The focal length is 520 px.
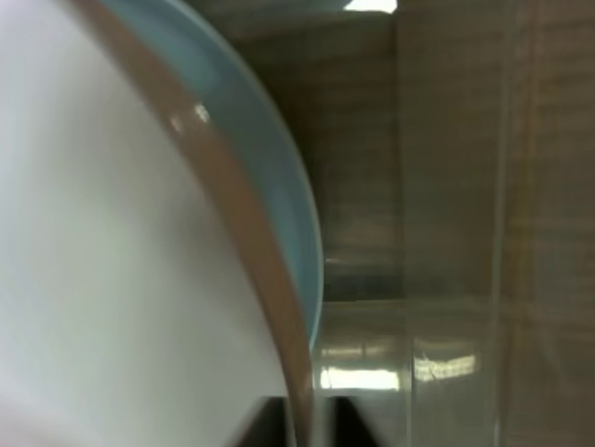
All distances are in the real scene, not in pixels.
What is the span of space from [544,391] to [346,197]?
0.11 metres

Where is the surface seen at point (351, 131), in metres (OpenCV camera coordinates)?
(0.018, -0.031, 0.177)

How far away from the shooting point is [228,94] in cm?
13.8

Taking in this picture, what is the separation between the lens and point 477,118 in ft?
0.56

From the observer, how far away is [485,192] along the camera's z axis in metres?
0.18

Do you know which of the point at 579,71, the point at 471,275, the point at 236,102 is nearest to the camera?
the point at 236,102

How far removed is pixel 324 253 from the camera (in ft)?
0.62

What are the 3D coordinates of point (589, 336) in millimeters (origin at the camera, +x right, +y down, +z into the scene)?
(109, 42, 190)

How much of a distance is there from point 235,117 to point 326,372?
0.371ft

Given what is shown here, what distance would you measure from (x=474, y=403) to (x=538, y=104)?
0.12m

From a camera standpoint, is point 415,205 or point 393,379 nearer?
point 415,205

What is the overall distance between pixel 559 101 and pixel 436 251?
6.3 centimetres

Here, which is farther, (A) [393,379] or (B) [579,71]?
(A) [393,379]

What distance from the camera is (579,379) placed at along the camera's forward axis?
0.642ft

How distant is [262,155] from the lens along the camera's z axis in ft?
0.46

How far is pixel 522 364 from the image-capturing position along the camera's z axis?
196mm

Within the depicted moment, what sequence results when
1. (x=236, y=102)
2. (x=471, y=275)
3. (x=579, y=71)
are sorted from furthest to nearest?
1. (x=471, y=275)
2. (x=579, y=71)
3. (x=236, y=102)

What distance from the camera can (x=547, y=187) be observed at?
0.17 meters

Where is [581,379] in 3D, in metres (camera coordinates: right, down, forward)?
(0.109, 0.060, 0.196)

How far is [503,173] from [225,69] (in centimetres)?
10.0

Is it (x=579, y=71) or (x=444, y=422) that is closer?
(x=579, y=71)

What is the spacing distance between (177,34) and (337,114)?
0.06 metres

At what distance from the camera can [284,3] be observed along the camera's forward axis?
0.17m
